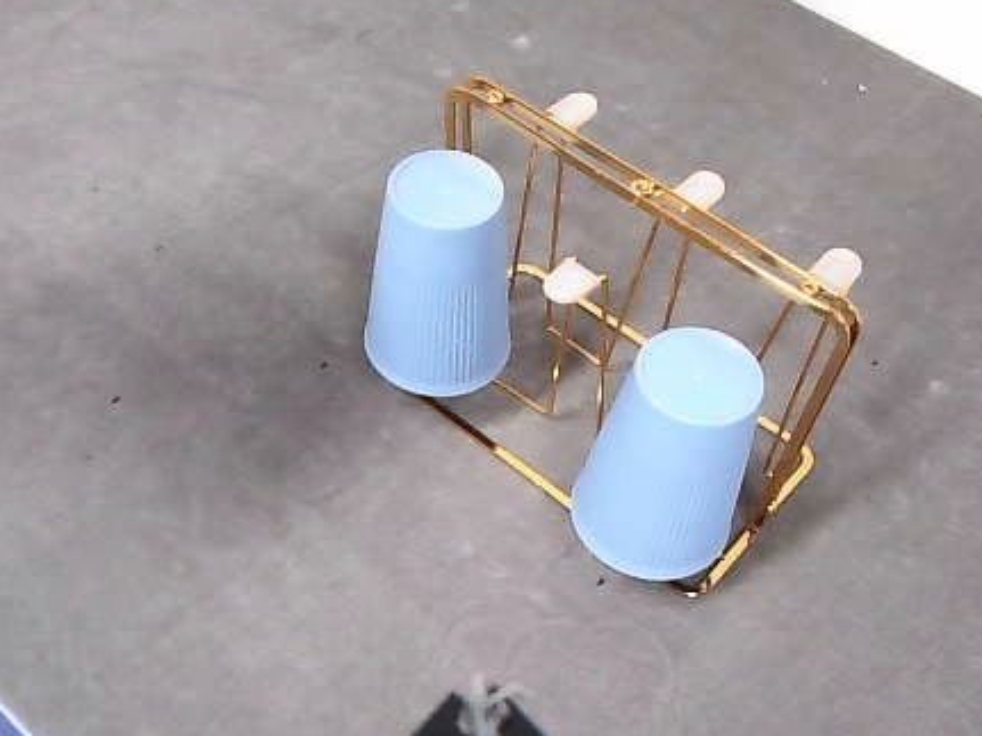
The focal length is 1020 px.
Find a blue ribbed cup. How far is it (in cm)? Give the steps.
Location: (436, 338)
Opposite edges: (437, 151), (437, 395)
Span in the image = 395 - 151 = 244 px
Physical span ~ 12.8 cm
Depth = focal length * physical span / span in the image = 1020 * 12.8 / 244 = 53.5 cm
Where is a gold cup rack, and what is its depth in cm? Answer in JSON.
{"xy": [812, 292], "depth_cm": 45.7}
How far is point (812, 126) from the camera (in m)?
0.748
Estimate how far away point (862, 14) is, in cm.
80.0
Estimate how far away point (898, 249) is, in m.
0.688
